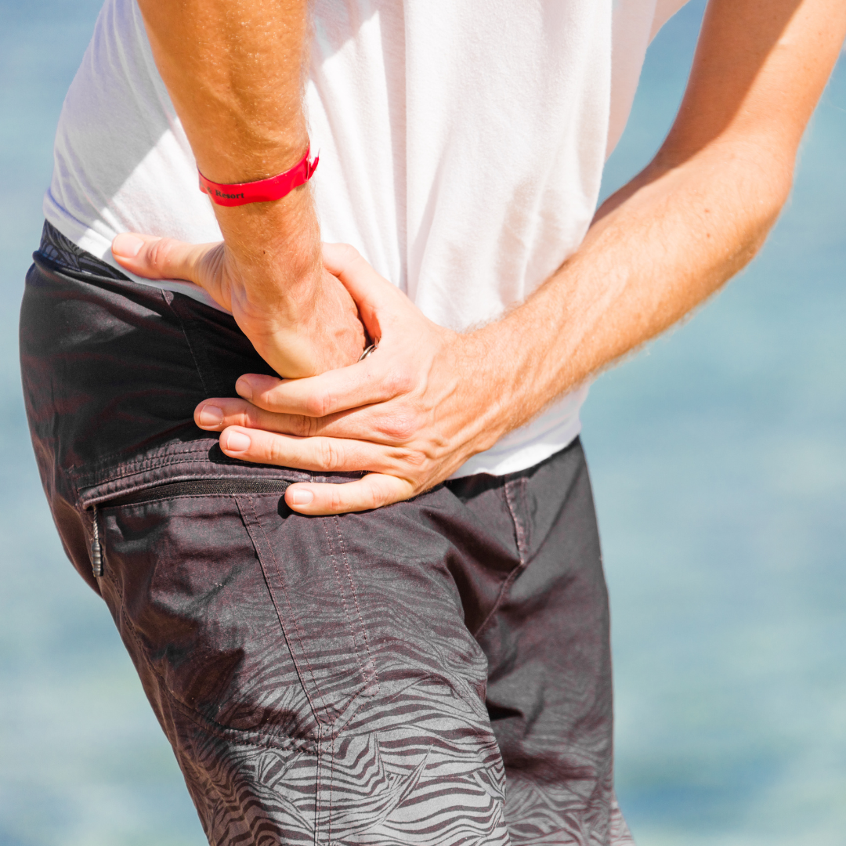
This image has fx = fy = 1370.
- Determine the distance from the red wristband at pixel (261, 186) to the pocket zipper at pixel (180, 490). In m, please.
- 0.203m.
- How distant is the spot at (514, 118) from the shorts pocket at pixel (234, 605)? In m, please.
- 0.368m.
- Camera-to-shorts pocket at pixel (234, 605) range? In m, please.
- 0.835m.
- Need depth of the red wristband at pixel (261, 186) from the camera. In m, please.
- 0.765m.
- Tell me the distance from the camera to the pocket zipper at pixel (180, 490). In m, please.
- 0.852m.
